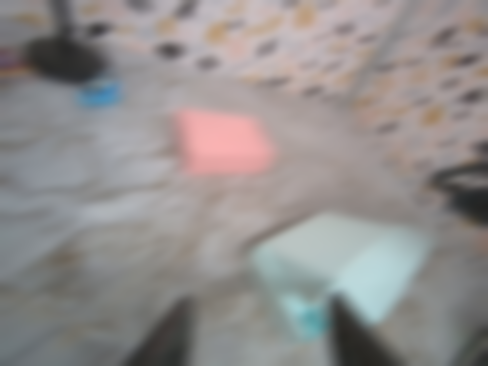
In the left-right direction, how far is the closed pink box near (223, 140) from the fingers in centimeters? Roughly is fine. 6 to the left
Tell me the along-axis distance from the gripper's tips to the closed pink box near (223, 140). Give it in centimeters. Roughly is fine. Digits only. 28
